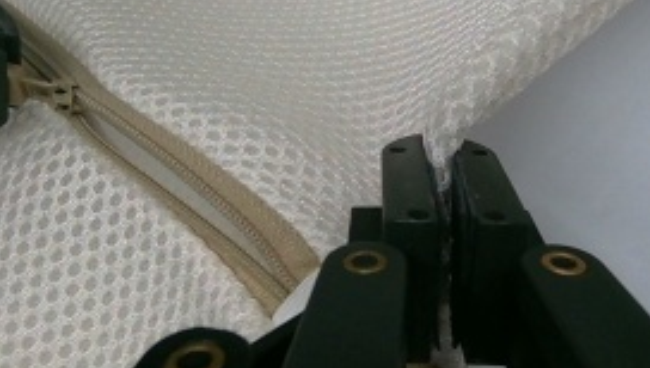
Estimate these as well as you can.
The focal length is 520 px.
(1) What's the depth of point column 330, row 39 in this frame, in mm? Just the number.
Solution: 159
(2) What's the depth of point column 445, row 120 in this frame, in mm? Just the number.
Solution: 101
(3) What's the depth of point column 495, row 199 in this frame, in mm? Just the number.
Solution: 77
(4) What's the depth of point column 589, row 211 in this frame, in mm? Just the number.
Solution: 132
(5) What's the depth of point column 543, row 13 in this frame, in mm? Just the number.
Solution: 104
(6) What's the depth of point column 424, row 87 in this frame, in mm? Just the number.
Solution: 136
